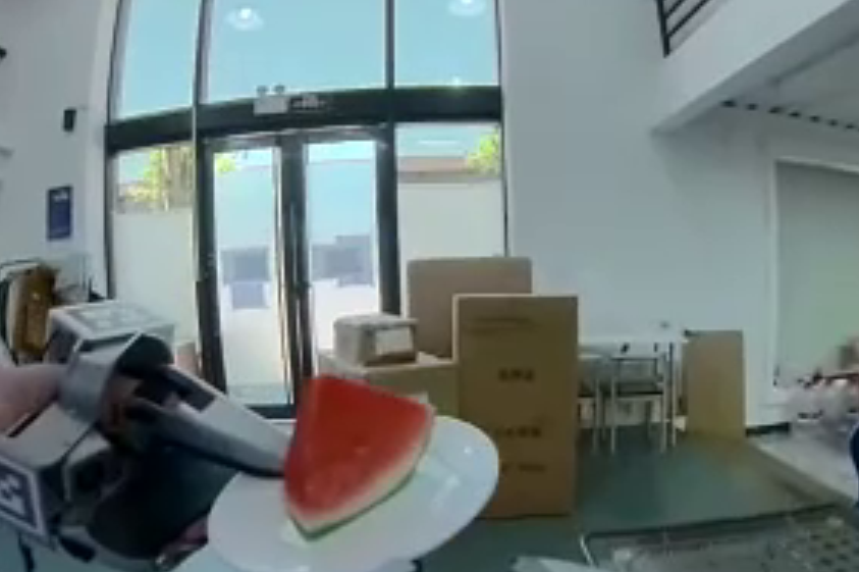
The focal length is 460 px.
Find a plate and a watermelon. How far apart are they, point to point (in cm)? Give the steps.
Plate: at (450, 487), depth ~ 21.6 cm
Watermelon: at (356, 438), depth ~ 22.3 cm
Difference across the image ~ 5.2 cm
Depth difference = 22.3 - 21.6 = 0.7 cm
Straight-line distance = sqrt(difference across the image**2 + depth difference**2) = sqrt(5.2**2 + 0.7**2) = 5.2 cm
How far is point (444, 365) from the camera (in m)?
2.057
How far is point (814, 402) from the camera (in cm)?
359.0
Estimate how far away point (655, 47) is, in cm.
337.4
